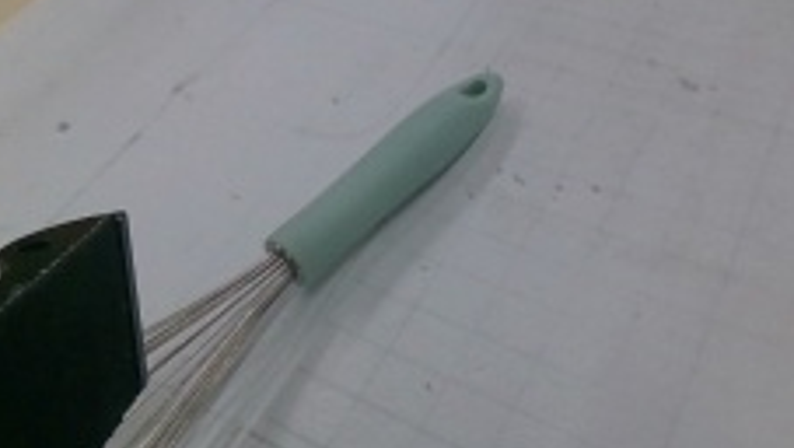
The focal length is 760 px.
To drag the whisk at (201, 337) away from the pale green handle at (435, 134), should I pull it leftward in the picture?
Answer:
Yes
Seen by the camera, which item is not farther left, the pale green handle at (435, 134) or the whisk at (201, 337)?
Answer:
The pale green handle
